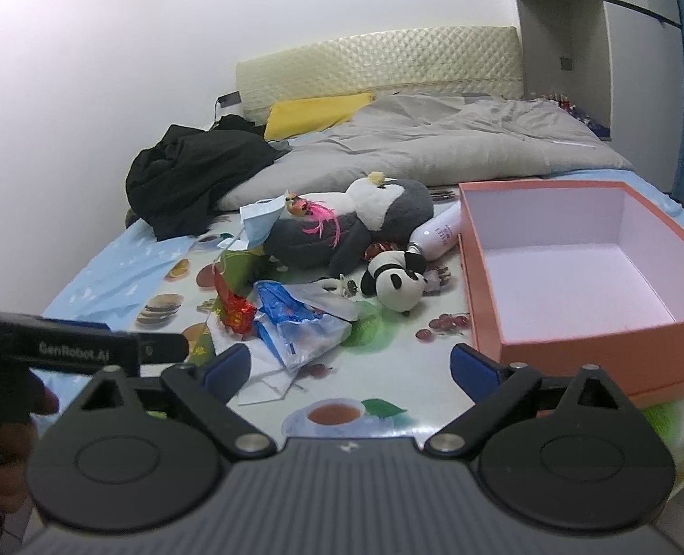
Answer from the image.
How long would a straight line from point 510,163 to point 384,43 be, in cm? 147 centimeters.
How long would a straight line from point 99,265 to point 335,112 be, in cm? 145 centimeters.
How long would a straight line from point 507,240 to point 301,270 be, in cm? 36 centimeters.
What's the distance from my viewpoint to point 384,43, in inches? 64 inches.
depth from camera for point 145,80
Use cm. 150 centimeters.
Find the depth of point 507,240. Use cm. 50 centimeters.
